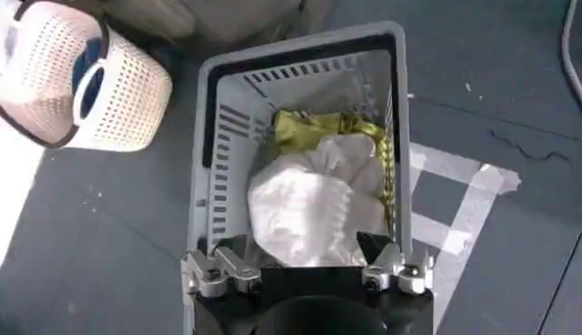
(1) Tell me how far it is between the grey basket located at (x=300, y=50) and the white perforated basket located at (x=83, y=83).
Solution: Approx. 37.8 centimeters
(2) Depth-wise, the grey basket located at (x=300, y=50) or point (x=27, y=187): which comes first?
Solution: The grey basket located at (x=300, y=50)
(3) Tell me the distance from the camera to the white perforated basket located at (x=83, y=83).
Solution: Approx. 50.1 centimeters
(4) What is the depth separation between point (x=427, y=25) and point (x=27, y=167), the farther of the two?
Solution: Approx. 33.8 centimeters
(5) How far apart, point to point, are point (x=427, y=25) and point (x=27, y=187)?
Solution: Approx. 116.8 centimeters
(6) Is point (x=280, y=234) out past 30 centimeters from the camera? Write 1 for yes and 0 for no.
Solution: 1
